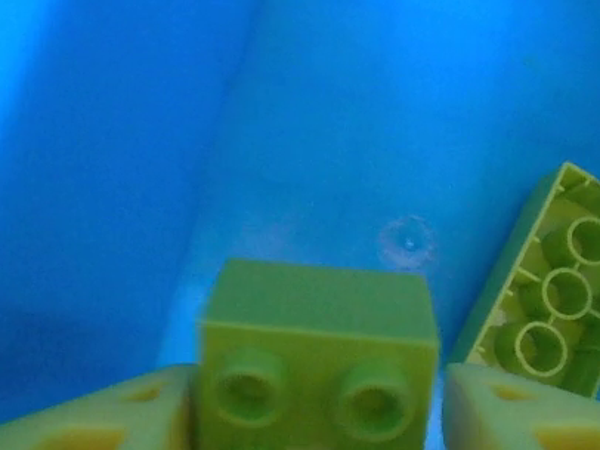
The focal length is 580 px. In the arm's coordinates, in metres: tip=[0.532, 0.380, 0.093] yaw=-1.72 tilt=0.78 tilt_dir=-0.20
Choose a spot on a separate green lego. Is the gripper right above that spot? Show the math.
Separate green lego: at (321, 356)
Going straight down, the gripper lands at: (324, 392)
Error right in the image ≈ -0.002 m
Error up in the image ≈ 0.006 m
Image right, in the arm's axes = (cos(yaw), sin(yaw)) = (cos(-1.72), sin(-1.72)) = (-0.149, -0.989)
Image up, in the arm's axes = (-sin(yaw), cos(yaw)) = (0.989, -0.149)
Move = error right × image right + error up × image up = -0.002 × (-0.149, -0.989) + 0.006 × (0.989, -0.149) = (0.006, 0.001) m
Target = tip + move = (0.532, 0.380) + (0.006, 0.001) = (0.538, 0.381) m
Distance to move = √(0.006² + 0.001²) = 0.006 m
Lined up (within 0.02 m)? 0.006 < 0.02, so yes
